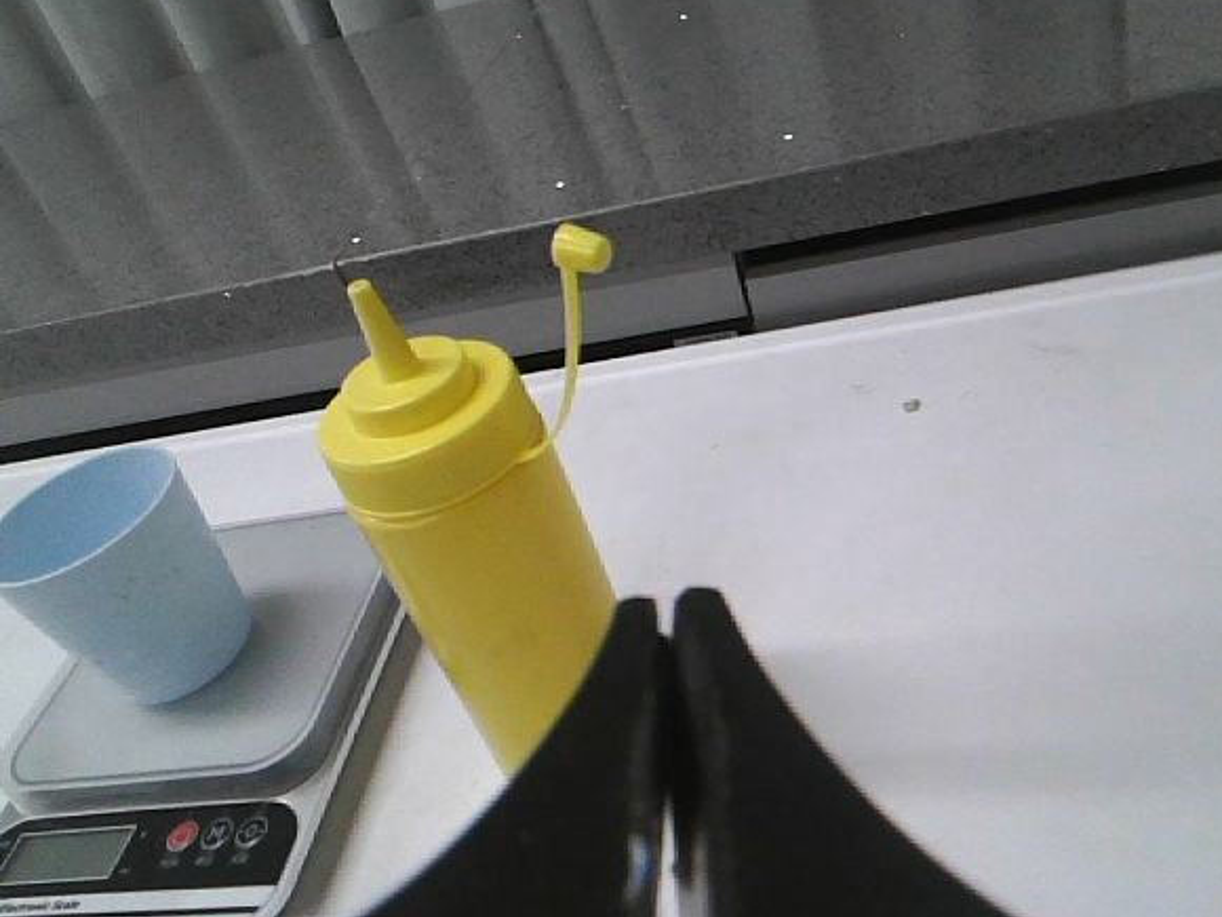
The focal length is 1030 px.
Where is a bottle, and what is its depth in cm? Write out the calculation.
Position in the image: (443, 460)
Edge pixels: (381, 557), (556, 456)
Size in pixels = sqrt((556 - 381)^2 + (557 - 456)^2) = 202 px
Actual size: about 5.9 cm
Distance from the camera = focal length * actual size / size in pixels = 1030 * 5.9 / 202 = 30.1 cm
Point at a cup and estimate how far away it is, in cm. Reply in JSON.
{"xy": [114, 566], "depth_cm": 37.3}
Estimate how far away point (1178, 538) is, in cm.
40.0
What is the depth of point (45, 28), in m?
1.220
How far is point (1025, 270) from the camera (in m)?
0.573
